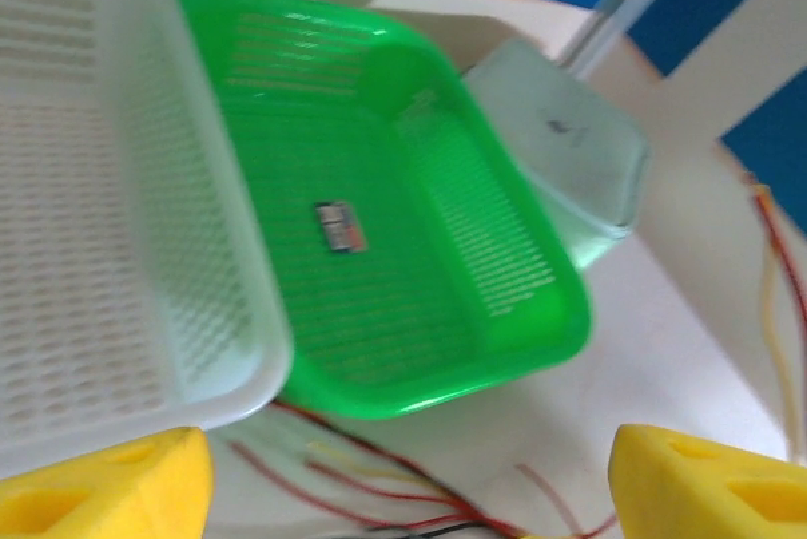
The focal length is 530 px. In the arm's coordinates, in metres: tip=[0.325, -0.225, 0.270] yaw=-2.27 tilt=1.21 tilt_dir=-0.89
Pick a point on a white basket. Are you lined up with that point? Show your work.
White basket: at (128, 318)
Spot straight below the gripper: below the picture
Error right in the picture ≈ -0.080 m
Error up in the picture ≈ 0.154 m
Picture right, in the arm's axes = (cos(yaw), sin(yaw)) = (cos(-2.27), sin(-2.27)) = (-0.644, -0.765)
Picture up, in the arm's axes = (-sin(yaw), cos(yaw)) = (0.765, -0.644)
Move = error right × picture right + error up × picture up = -0.080 × (-0.644, -0.765) + 0.154 × (0.765, -0.644) = (0.169, -0.038) m
New position = tip + move = (0.325, -0.225) + (0.169, -0.038) = (0.494, -0.263) m
Distance to move = √(0.169² + (-0.038)²) = 0.173 m
Lined up (within 0.02 m)? 0.173 ≥ 0.02, so no
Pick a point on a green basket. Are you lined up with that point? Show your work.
Green basket: at (432, 285)
Spot straight below the gripper: below the picture
Error right in the picture ≈ 0.143 m
Error up in the picture ≈ 0.255 m
Picture right, in the arm's axes = (cos(yaw), sin(yaw)) = (cos(-2.27), sin(-2.27)) = (-0.644, -0.765)
Picture up, in the arm's axes = (-sin(yaw), cos(yaw)) = (0.765, -0.644)
Move = error right × picture right + error up × picture up = 0.143 × (-0.644, -0.765) + 0.255 × (0.765, -0.644) = (0.103, -0.274) m
New position = tip + move = (0.325, -0.225) + (0.103, -0.274) = (0.428, -0.499) m
Distance to move = √(0.103² + (-0.274)²) = 0.293 m
Lined up (within 0.02 m)? 0.293 ≥ 0.02, so no
